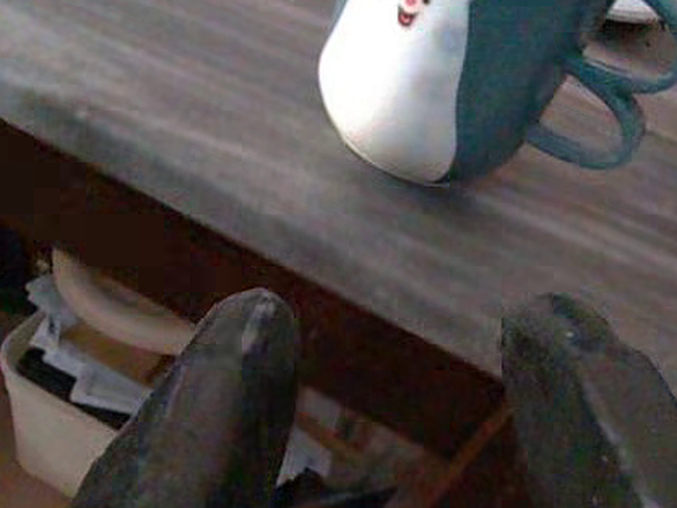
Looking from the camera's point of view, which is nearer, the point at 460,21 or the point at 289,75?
the point at 460,21

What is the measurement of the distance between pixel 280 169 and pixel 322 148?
0.025 meters

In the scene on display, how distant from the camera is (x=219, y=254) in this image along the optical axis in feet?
0.684

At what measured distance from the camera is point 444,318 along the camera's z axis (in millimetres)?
189

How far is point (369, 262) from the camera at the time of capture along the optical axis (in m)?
0.190

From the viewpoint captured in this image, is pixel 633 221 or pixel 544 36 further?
pixel 633 221

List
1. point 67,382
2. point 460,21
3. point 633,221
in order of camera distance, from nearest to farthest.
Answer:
1. point 460,21
2. point 633,221
3. point 67,382

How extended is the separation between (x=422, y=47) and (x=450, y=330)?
0.083 m

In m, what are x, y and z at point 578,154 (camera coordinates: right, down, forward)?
(0.081, -0.033, 0.217)

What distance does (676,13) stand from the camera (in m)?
0.184

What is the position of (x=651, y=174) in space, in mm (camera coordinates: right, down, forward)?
(156, -40, 321)

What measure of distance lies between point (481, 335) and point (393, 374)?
0.126 feet

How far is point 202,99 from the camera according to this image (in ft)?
0.733

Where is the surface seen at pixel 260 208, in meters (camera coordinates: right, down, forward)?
(-0.023, -0.013, 0.193)

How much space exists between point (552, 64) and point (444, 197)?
5.6 cm

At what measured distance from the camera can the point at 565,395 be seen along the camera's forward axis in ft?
0.245

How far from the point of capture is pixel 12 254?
90.9 centimetres

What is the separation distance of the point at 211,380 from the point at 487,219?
0.171 meters

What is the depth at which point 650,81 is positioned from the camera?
0.636ft

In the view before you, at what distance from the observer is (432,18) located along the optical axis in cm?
18.6

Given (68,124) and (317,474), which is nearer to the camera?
(68,124)

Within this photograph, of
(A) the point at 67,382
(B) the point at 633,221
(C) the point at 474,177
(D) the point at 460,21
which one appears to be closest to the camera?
(D) the point at 460,21

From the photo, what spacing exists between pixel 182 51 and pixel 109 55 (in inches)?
1.18
